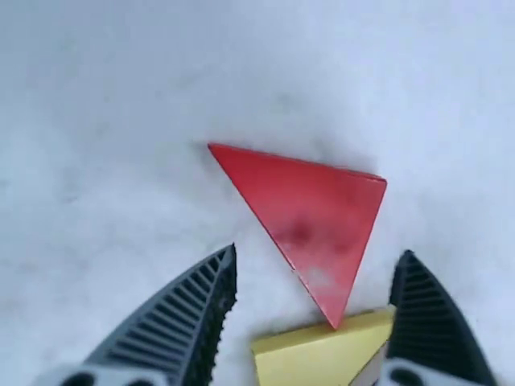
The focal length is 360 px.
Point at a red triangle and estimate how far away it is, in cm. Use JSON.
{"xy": [310, 202], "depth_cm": 13.7}
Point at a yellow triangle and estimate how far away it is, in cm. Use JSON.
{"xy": [323, 354], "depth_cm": 15.8}
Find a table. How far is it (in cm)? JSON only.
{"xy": [121, 80], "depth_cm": 12.3}
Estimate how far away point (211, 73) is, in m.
0.127
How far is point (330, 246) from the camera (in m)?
0.142
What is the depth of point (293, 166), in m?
0.133
